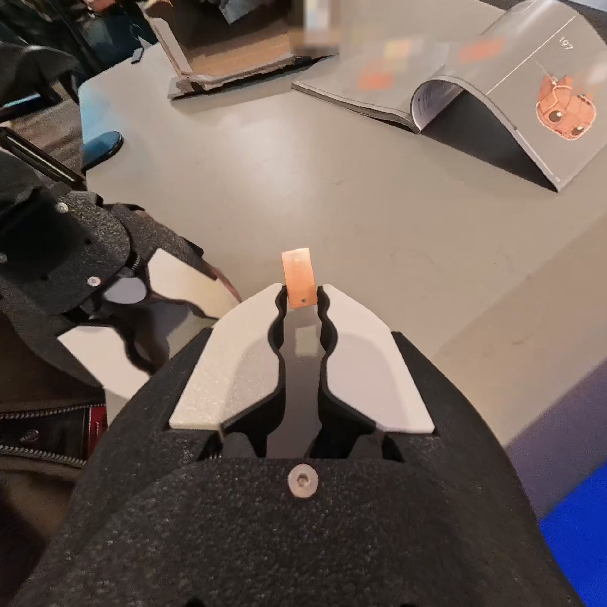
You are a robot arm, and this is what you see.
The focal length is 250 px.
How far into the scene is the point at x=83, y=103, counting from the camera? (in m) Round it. 0.46 metres.
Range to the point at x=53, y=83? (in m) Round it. 0.36 metres.
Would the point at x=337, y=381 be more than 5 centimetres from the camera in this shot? Yes.
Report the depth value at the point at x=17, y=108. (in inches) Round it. 14 inches.
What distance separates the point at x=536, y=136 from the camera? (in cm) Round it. 20 centimetres.
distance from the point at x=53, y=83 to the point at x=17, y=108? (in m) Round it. 0.06 metres.
